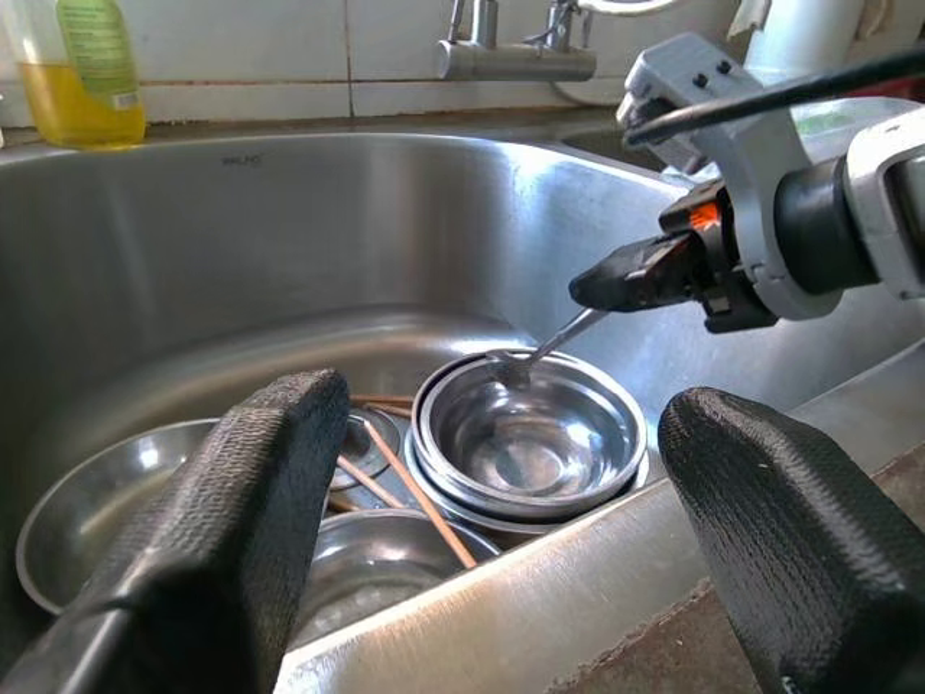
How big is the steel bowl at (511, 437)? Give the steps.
True size ≈ 14.5 cm
Endpoints: (414, 437), (645, 437)
Size in pixels = 645 − 414 = 231 px
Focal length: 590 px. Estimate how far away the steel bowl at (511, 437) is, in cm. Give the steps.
Distance = focal length × true size ÷ size in pixels = 590 × 14.5 ÷ 231 = 37.0 cm
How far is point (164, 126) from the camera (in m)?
0.472
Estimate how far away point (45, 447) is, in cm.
37.3
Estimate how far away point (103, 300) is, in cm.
42.3
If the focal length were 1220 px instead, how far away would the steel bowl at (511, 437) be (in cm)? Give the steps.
Distance = focal length × true size ÷ size in pixels = 1220 × 14.5 ÷ 231 = 76.6 cm
